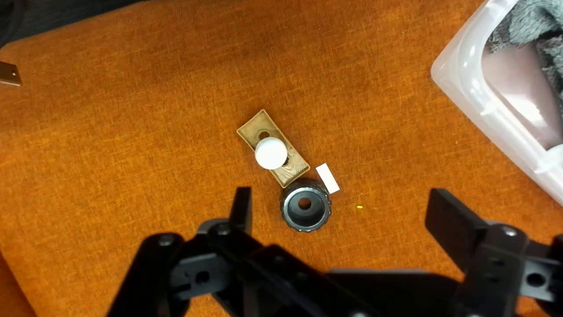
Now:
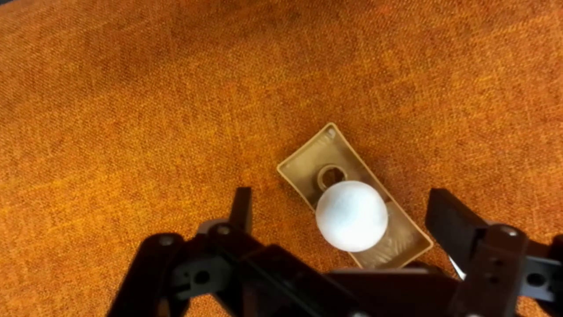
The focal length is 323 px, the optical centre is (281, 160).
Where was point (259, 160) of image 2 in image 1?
[228, 127]
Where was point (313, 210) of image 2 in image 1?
[254, 152]
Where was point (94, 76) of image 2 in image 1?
[137, 80]
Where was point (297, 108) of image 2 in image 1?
[247, 101]
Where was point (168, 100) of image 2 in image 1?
[179, 95]
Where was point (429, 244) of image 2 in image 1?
[309, 167]
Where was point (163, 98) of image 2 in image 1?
[177, 94]
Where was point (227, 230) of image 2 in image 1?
on the gripper
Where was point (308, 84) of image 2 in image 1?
[252, 89]
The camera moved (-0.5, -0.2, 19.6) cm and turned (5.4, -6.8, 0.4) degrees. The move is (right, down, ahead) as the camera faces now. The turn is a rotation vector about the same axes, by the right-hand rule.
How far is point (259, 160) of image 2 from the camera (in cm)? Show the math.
In image 1: (228, 127)
Lens distortion: small
Corrected for the turn = (228, 127) rotated by (-5.4, 6.8, -0.4) degrees = (267, 158)
Disparity in x = 267 - 259 = 8 px, too small to triangulate
Depth by eye ≈ 19.6 cm
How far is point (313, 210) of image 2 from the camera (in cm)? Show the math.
In image 1: (254, 152)
Lens distortion: small
Corrected for the turn = (254, 152) rotated by (-5.4, 6.8, -0.4) degrees = (292, 183)
Disparity in y = 183 - 210 = -27 px
Pixels from centre = 183 - 160 = 23 px
Depth = (focal length · move down - pixels from centre · move ahead) / disparity = (323 · (-0.2) - 23 · 19.6) / (-27) = (-64.6 - 450.8) / (-27) = -515.4 / (-27) = 19.1 cm
